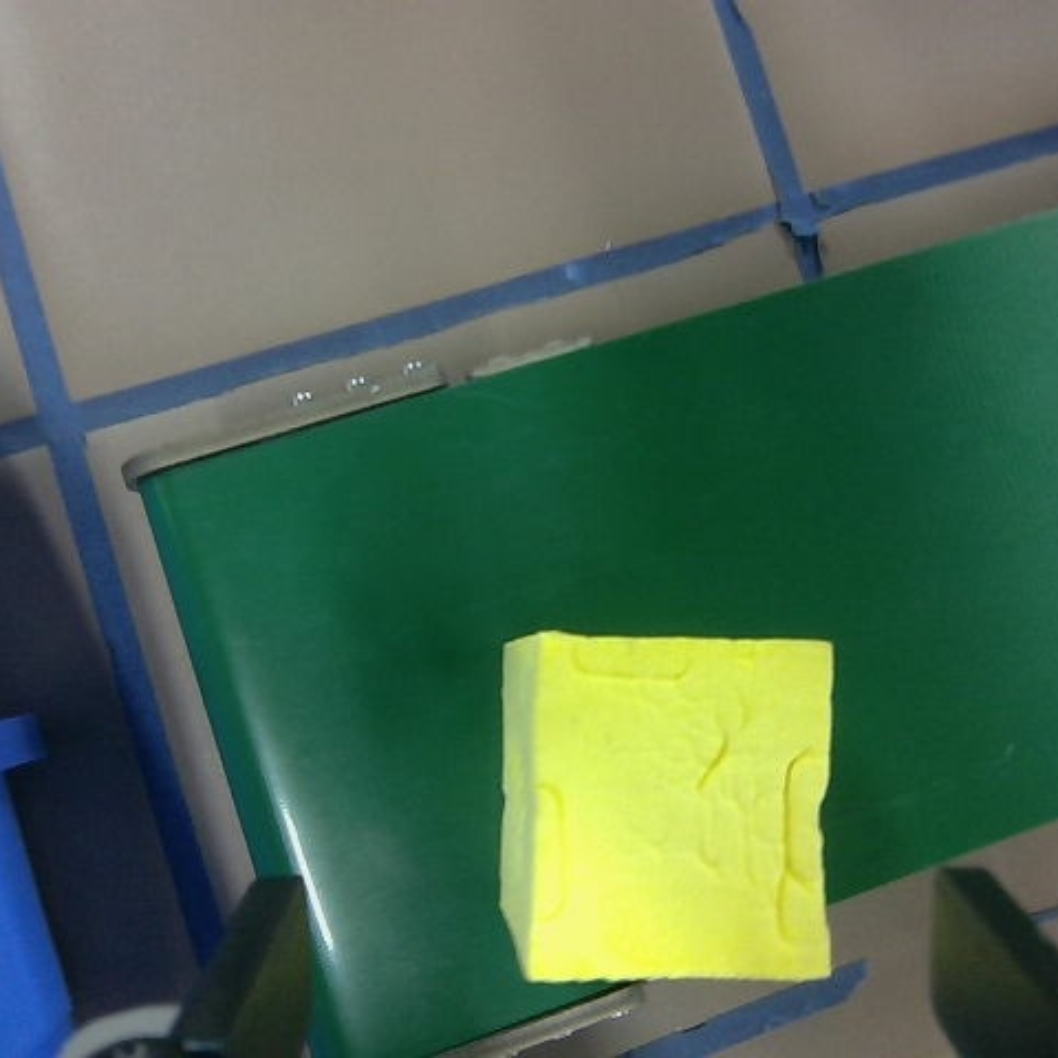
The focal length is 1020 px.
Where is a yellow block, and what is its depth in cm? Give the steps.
Location: (664, 805)
Opposite edges: (664, 977), (669, 637)
Size in the image = √((669 - 664)² + (977 - 637)²) = 340 px
Real size ≈ 5.6 cm
Distance from the camera = focal length · real size / size in the image = 1020 · 5.6 / 340 = 16.8 cm
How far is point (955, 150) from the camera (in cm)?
33.8
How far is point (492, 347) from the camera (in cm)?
32.0
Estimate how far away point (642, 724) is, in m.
0.18
